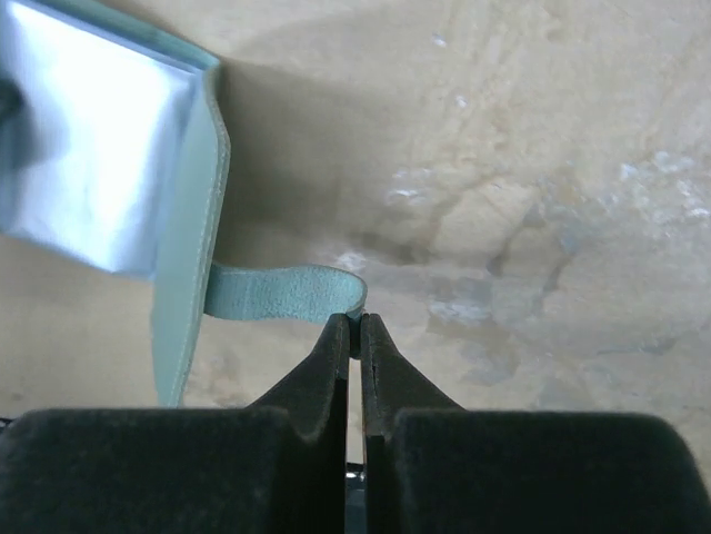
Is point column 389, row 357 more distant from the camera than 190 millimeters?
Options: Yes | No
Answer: No
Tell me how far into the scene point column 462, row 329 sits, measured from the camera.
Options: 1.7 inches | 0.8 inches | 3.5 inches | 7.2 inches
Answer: 7.2 inches
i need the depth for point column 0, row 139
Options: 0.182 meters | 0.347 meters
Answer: 0.182 meters
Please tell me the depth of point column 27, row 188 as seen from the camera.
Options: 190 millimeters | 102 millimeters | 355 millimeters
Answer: 190 millimeters
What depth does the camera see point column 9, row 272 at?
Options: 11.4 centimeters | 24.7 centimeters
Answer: 24.7 centimeters
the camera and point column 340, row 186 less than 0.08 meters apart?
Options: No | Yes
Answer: No
